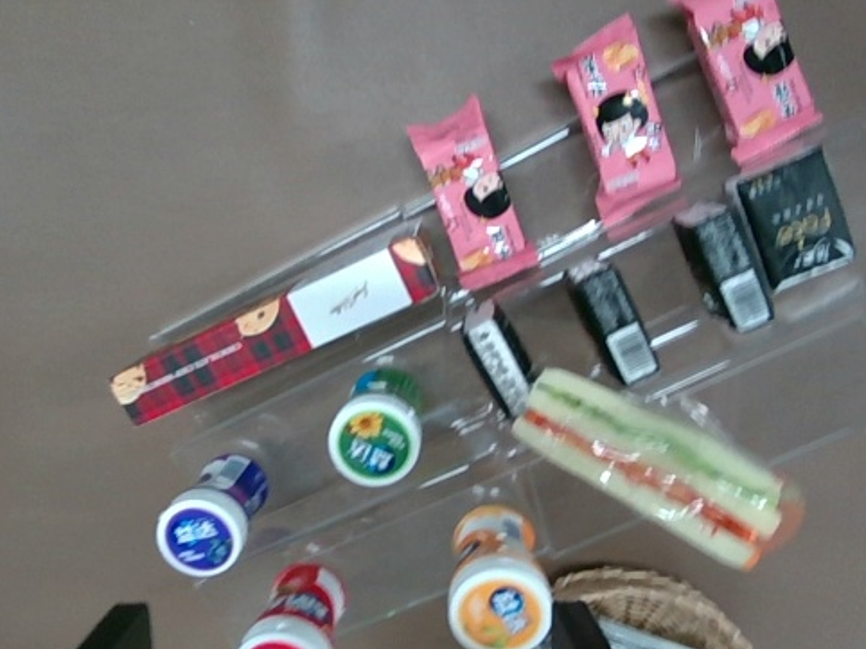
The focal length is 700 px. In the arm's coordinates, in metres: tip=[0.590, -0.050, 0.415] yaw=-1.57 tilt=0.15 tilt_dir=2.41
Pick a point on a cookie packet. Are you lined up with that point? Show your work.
Cookie packet: pixel (739, 33)
Where the gripper would land: (441, 318)
Offset right in the image ≈ 0.193 m
Offset up in the image ≈ 0.188 m
Image right, in the arm's axes = (cos(yaw), sin(yaw)) = (cos(-1.57), sin(-1.57)) = (0.001, -1.000)
Image up, in the arm's axes = (-sin(yaw), cos(yaw)) = (1.000, 0.001)
Move = offset right × image right + offset up × image up = 0.193 × (0.001, -1.000) + 0.188 × (1.000, 0.001) = (0.188, -0.193) m
Target = tip + move = (0.590, -0.050) + (0.188, -0.193) = (0.778, -0.243) m
Distance to move = √(0.188² + (-0.193)²) = 0.269 m
Lined up (within 0.02 m)? 0.269 ≥ 0.02, so no
